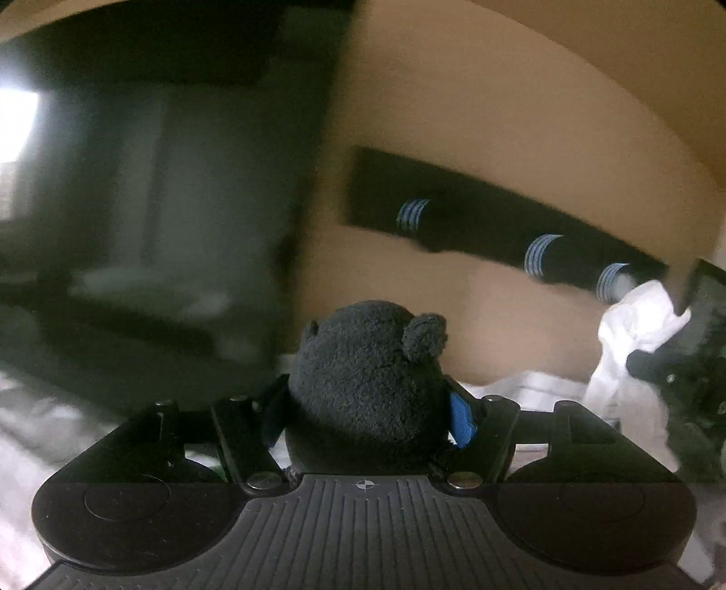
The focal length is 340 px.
1. How far is the black rack seen at [477, 217] beyond the dark plush toy seen at [370, 377] as seen from the camera?
Approx. 245 mm.
2. Could you check which is nearer to the camera, the pale bedding seen at [522, 386] or point [534, 36]?
Point [534, 36].
3. Report the point-to-point distance between point [440, 152] and the pale bedding seen at [522, 386].
Approx. 342 mm.
4. Tell me the distance from the viewpoint to point [541, 36].
Approx. 279 mm.
5. is point [274, 410] nearer to camera compared to point [468, 129]
Write 1 for yes and 0 for no.
1
6. Can you tell how far point [605, 120] is from the camera?
Approx. 316 mm.
7. depth from camera for point [440, 152]
Approx. 330 mm.
8. How far is the dark plush toy seen at [370, 377] away from the black rack seen at [477, 217]?
Approx. 297 mm.
